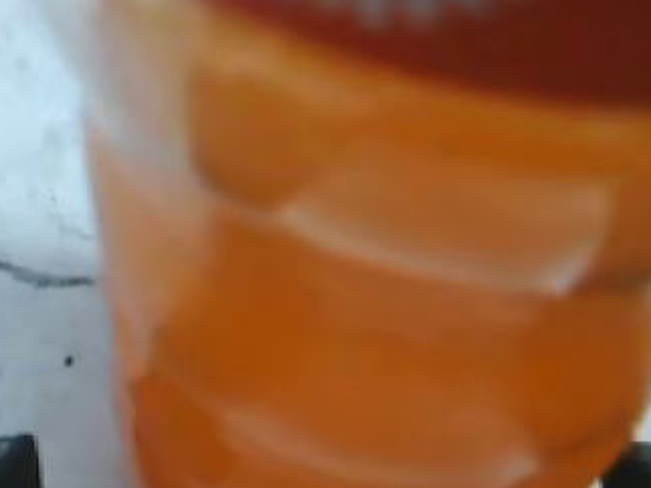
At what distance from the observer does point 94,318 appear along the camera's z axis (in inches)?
5.98

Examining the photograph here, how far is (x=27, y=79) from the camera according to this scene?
6.73 inches

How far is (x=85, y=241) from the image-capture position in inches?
6.27

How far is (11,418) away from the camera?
5.59 inches

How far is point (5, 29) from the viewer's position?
175 mm

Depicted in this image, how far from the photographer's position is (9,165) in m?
0.16

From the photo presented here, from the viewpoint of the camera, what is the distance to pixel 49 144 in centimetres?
16.7
